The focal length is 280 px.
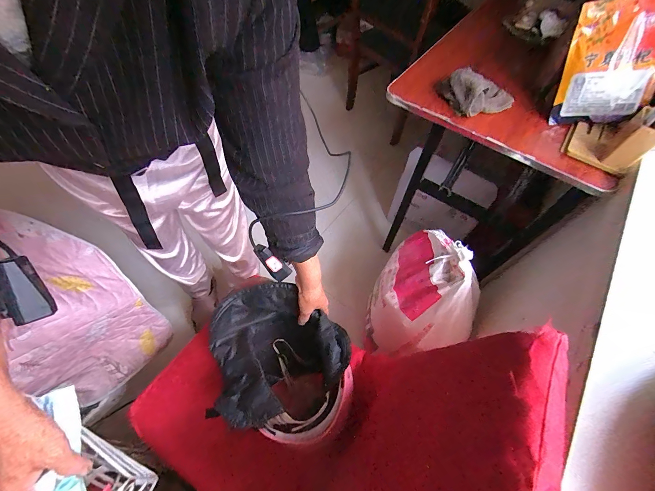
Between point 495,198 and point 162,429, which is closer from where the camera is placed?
point 162,429

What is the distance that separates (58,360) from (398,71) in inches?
63.55

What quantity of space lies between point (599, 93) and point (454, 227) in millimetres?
568

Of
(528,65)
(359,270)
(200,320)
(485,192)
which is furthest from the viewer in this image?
(359,270)

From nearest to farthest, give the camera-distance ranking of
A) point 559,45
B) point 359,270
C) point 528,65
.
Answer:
1. point 559,45
2. point 528,65
3. point 359,270

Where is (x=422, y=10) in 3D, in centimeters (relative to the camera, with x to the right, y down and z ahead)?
(40.3, -99.4, 120.2)

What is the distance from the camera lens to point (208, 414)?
24.40 inches

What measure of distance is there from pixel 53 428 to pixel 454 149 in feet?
3.133

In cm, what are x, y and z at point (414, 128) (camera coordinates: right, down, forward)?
(42.5, -57.5, 139.8)

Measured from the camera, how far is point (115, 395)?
772mm

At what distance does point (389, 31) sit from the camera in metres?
1.334

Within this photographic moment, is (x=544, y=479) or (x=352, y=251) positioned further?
(x=352, y=251)

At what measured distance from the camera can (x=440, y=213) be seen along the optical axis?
114.5cm

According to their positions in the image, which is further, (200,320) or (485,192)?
(200,320)

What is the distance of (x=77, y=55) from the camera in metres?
0.175

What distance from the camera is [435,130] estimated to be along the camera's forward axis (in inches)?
31.27

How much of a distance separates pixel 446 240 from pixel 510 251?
13.57 inches

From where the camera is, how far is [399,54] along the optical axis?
132.9 cm

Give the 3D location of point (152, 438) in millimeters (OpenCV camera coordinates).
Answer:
(-372, 410, 606)

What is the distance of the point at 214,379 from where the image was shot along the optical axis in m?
0.651

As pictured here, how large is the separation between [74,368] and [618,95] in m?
1.408

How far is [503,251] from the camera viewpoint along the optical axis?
0.905 metres

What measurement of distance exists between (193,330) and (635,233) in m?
1.489
